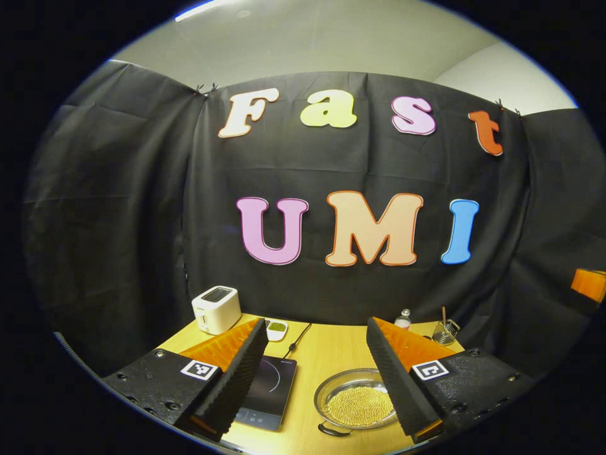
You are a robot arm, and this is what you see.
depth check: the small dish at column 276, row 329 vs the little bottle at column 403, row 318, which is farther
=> small dish
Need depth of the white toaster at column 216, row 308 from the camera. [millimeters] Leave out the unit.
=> 646
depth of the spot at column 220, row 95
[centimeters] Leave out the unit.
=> 83.4
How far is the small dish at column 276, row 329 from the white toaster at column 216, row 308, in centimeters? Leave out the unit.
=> 26.8
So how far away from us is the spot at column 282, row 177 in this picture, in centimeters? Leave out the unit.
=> 75.7
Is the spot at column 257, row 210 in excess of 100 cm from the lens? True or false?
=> false
